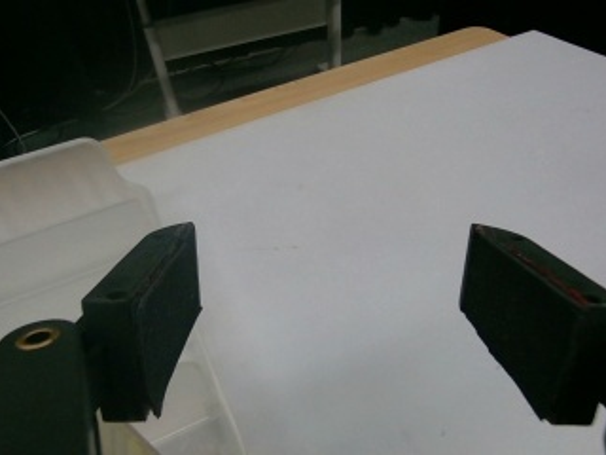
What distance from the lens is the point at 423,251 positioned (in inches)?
11.81

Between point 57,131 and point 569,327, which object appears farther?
point 57,131

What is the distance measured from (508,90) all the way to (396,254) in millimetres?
273

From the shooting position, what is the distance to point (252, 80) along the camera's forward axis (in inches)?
69.60

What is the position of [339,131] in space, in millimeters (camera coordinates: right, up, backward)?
(37, 95, -410)

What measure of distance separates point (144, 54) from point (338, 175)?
1483 mm

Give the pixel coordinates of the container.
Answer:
(4,236)

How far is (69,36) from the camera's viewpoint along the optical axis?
4.007 ft

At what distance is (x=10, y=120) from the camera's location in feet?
4.671

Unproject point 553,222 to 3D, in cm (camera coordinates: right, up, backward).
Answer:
(18.8, 0.4, -31.2)

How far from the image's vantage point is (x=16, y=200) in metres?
0.261

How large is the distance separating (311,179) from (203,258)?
11.9cm

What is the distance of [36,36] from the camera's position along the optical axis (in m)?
1.224

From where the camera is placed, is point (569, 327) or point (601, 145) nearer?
point (569, 327)

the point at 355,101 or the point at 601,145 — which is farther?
the point at 355,101

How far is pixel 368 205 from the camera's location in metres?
0.336

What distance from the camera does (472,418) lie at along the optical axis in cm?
22.0

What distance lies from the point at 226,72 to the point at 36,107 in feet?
2.530
